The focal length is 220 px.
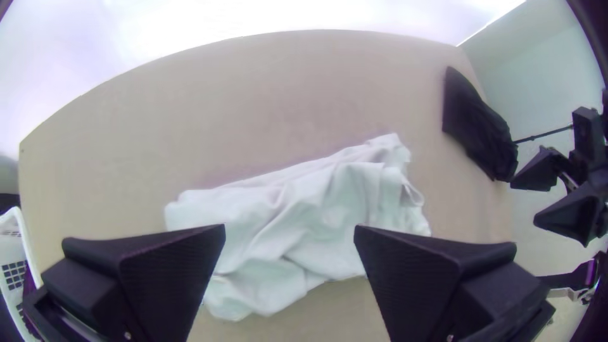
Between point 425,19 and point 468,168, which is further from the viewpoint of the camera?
point 425,19

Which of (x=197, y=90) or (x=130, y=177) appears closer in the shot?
(x=130, y=177)

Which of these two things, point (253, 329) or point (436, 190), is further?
point (436, 190)

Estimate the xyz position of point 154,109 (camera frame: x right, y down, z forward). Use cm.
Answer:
(-18.5, -9.0, 25.1)

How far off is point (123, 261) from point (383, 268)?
3.51 inches

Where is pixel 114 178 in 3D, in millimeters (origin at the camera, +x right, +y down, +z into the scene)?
(-235, 5, 227)

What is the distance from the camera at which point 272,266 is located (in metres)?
0.212

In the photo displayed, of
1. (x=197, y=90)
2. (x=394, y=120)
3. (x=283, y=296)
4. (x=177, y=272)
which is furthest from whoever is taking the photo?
(x=394, y=120)

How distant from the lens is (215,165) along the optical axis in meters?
0.261

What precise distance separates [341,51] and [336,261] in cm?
32.8

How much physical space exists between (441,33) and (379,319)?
2.741 feet

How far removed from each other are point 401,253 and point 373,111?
303 millimetres

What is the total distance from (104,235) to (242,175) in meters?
0.220

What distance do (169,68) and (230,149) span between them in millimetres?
164

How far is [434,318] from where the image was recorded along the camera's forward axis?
1.71 inches

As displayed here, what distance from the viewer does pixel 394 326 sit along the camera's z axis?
0.204 ft

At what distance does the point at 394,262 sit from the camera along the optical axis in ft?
0.227

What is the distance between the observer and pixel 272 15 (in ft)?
1.138

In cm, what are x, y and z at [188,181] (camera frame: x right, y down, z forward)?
(-12.4, 0.8, 25.1)

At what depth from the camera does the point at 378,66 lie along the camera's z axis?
0.340m

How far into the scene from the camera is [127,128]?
239mm

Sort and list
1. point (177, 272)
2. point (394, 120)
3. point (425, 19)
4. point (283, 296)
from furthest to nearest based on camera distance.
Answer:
point (425, 19) → point (394, 120) → point (283, 296) → point (177, 272)

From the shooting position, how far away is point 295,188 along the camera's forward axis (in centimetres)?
21.6
